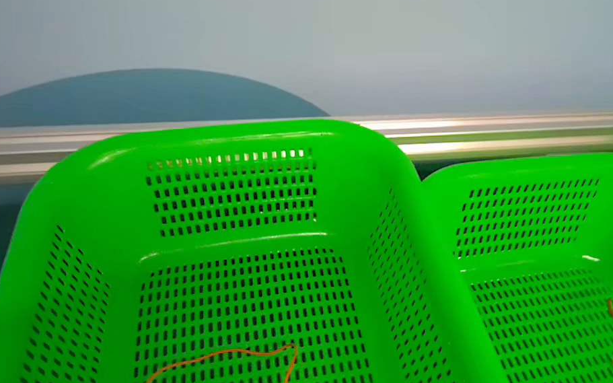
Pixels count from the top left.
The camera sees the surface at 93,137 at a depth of 37.3 cm.
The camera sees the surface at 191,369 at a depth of 32.3 cm.
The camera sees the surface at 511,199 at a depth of 36.0 cm.
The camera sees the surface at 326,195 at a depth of 37.6 cm.
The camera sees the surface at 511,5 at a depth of 38.8 cm.
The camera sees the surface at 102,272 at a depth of 35.0 cm.
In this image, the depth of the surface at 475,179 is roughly 34.5 cm.
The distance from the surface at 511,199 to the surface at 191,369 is 27.7 cm.
